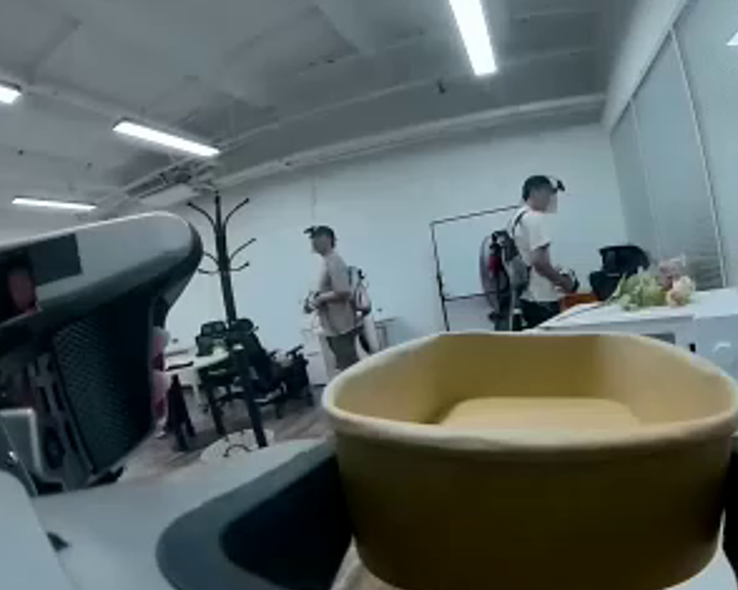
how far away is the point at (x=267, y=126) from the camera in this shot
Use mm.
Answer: 4892
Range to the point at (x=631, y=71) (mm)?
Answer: 2357
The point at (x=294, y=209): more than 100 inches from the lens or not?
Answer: yes
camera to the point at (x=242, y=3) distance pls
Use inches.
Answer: 138
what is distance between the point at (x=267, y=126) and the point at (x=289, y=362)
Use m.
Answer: 2.98
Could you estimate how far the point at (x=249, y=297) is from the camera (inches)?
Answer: 256
